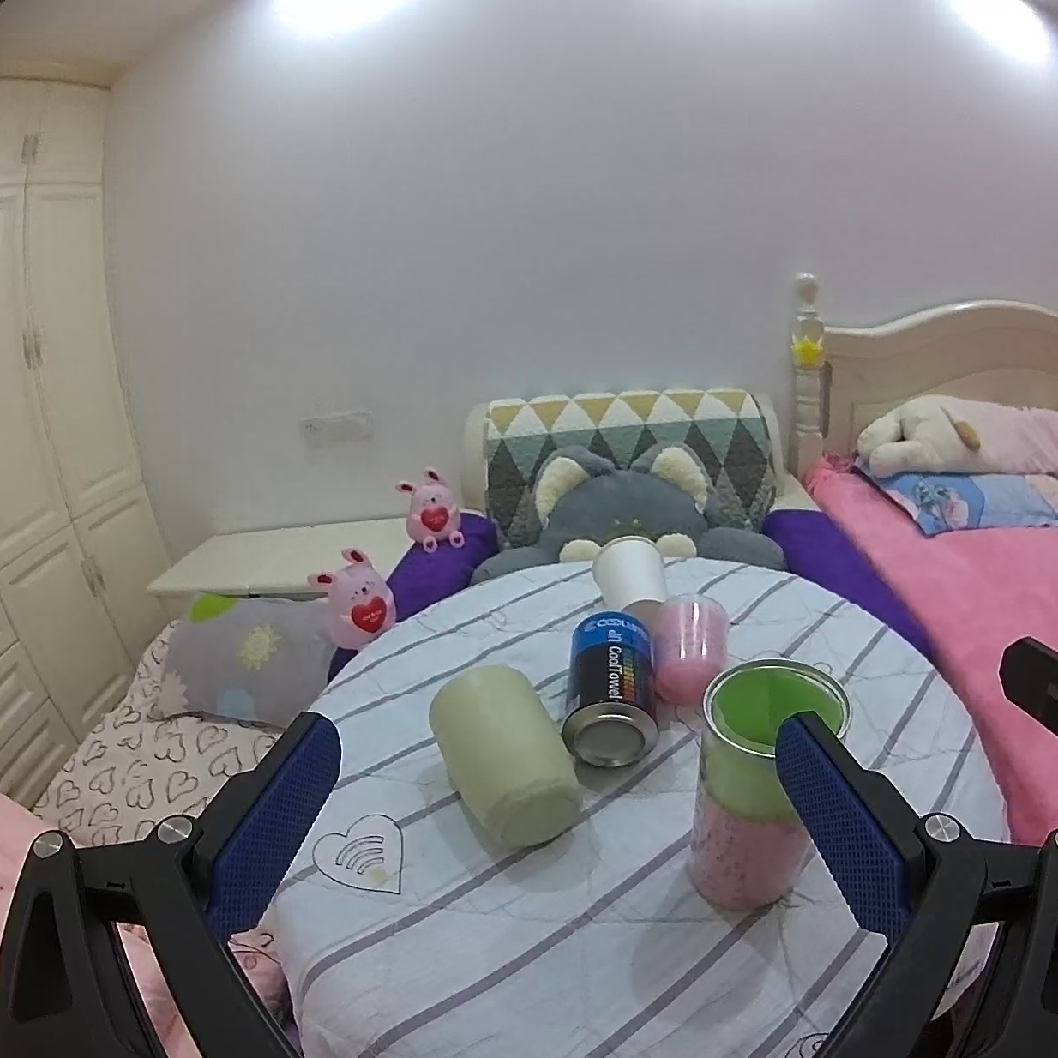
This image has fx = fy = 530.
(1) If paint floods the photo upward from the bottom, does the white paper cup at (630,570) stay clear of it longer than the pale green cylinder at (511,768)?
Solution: Yes
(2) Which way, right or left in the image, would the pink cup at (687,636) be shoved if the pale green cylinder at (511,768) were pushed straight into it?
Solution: Right
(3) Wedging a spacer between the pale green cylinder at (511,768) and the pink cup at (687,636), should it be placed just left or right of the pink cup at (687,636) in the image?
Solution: Left
